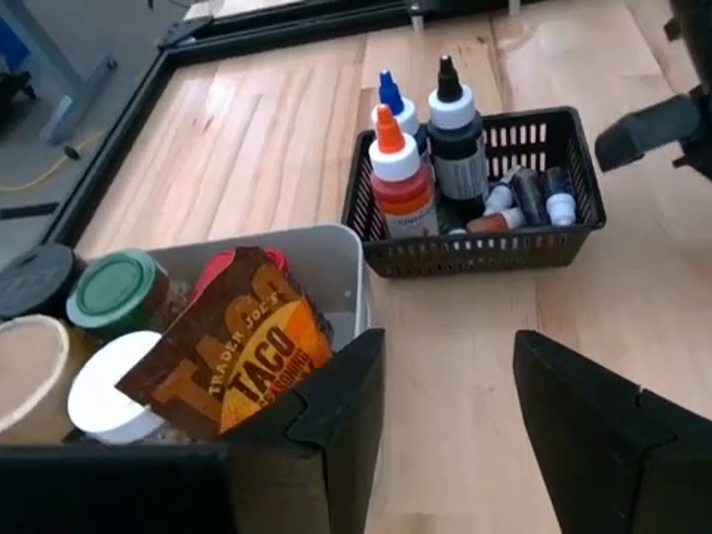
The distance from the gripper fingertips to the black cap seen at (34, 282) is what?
It's 22.5 cm.

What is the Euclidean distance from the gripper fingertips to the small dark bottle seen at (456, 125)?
Approximately 20.2 cm.

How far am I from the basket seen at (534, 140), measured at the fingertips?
Around 25.9 cm to the basket seen at (534, 140).

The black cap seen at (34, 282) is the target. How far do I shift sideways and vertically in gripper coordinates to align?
Shift 19.1 cm left and 2.8 cm down.

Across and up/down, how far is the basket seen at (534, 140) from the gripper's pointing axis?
Move 7.6 cm right and 2.7 cm up.

